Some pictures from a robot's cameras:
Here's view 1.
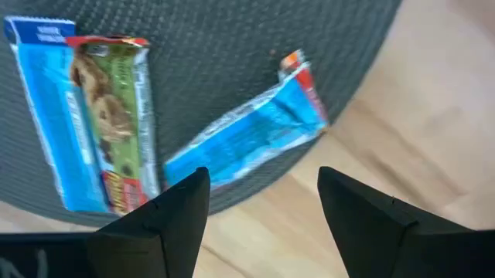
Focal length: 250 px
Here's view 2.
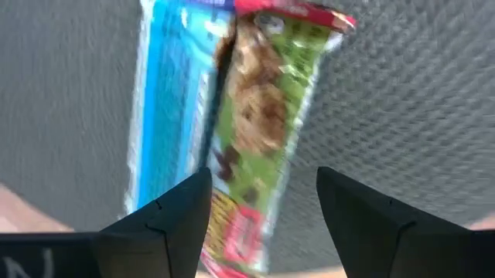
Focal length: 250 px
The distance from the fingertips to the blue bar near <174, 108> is 5.1 cm.
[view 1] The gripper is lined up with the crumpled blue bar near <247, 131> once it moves 1.0 cm to the left and 1.3 cm up.
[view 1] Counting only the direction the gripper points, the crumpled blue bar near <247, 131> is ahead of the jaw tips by 2.8 cm.
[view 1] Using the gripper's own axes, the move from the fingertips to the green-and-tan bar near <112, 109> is 8.2 cm to the left, 2.3 cm up and 3.5 cm forward.
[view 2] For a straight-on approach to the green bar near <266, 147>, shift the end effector 0.3 cm to the left and 1.9 cm up.
